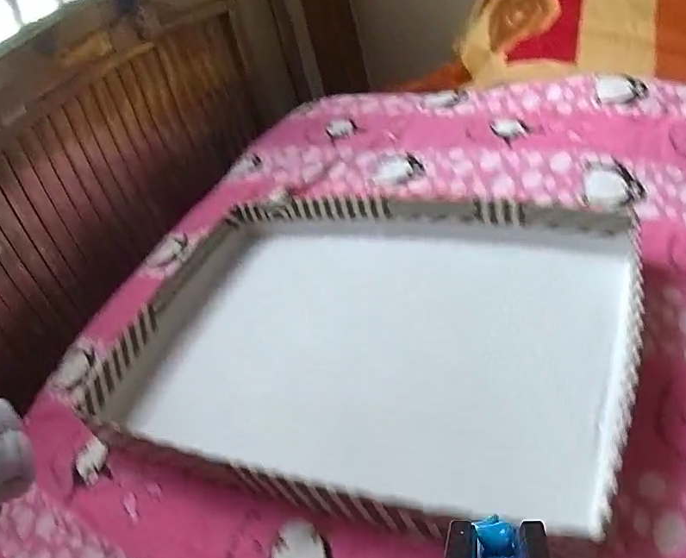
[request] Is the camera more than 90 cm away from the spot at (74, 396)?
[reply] nope
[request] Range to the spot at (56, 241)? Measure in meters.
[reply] 0.552
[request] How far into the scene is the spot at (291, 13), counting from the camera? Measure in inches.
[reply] 31.0
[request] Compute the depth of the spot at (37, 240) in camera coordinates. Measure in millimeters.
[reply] 529
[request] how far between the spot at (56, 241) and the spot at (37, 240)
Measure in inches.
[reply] 1.0
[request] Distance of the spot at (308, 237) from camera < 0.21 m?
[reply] nope
